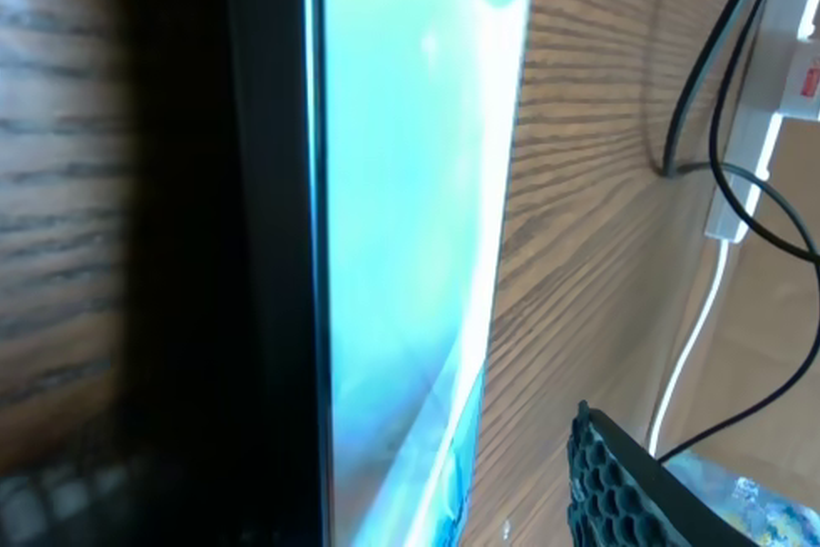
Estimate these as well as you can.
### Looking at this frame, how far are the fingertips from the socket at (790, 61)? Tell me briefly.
Straight-line range from the fingertips to the socket at (790, 61): 38.8 cm.

